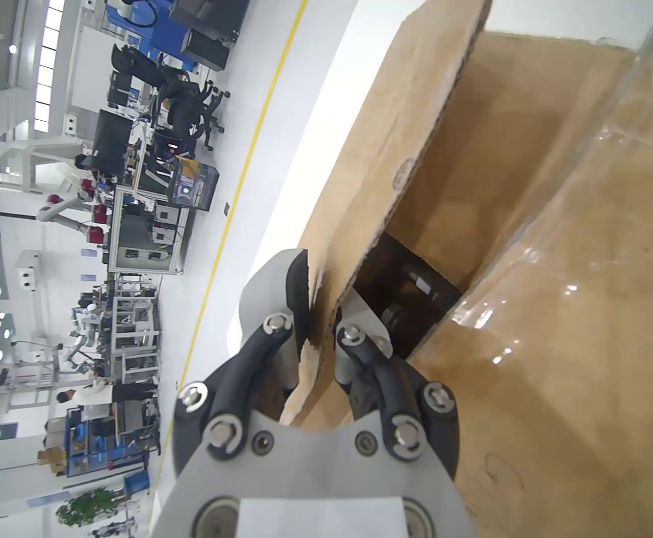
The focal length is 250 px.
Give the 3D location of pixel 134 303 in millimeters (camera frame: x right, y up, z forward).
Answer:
(-3706, -636, 4798)

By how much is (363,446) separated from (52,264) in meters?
7.20

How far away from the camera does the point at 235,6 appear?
2604 millimetres

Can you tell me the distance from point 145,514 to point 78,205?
18.179ft

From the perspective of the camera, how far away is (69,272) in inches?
191.42

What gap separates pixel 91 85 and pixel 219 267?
5087 millimetres

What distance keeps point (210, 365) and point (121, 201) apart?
235.5cm

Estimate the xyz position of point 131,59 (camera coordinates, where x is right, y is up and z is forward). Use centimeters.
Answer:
(-199.2, 227.2, 237.5)

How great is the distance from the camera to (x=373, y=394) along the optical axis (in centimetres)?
7.4

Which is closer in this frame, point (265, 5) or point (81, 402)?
point (265, 5)

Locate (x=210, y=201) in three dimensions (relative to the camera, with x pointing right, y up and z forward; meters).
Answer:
(-1.280, 0.837, 2.869)

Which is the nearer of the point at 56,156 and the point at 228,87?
the point at 228,87

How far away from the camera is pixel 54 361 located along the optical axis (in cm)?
441.4

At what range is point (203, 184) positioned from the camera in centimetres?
276.1

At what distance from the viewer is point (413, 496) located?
0.05 metres

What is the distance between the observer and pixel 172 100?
9.036ft

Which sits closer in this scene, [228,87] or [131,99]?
[228,87]

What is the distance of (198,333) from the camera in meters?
2.85

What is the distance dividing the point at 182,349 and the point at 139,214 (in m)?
2.02

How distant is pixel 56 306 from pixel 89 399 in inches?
91.23

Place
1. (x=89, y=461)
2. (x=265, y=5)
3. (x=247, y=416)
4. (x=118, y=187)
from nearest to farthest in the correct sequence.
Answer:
(x=247, y=416)
(x=265, y=5)
(x=118, y=187)
(x=89, y=461)

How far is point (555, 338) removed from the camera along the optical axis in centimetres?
8.3

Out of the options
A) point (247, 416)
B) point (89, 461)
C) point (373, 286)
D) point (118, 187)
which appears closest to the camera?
point (247, 416)
